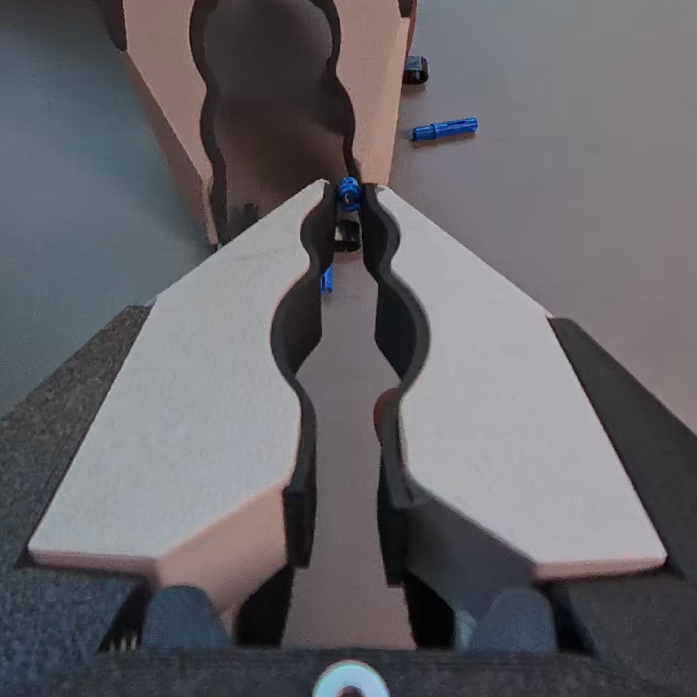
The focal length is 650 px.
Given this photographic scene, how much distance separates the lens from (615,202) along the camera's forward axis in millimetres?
221

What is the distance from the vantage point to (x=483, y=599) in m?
0.076

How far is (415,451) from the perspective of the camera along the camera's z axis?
7.7 cm

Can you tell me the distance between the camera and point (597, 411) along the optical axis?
0.081m

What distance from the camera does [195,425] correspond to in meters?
0.080

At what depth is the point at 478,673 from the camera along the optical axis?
0.184ft

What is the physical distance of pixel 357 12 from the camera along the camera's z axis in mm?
174

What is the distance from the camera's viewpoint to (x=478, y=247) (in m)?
0.213
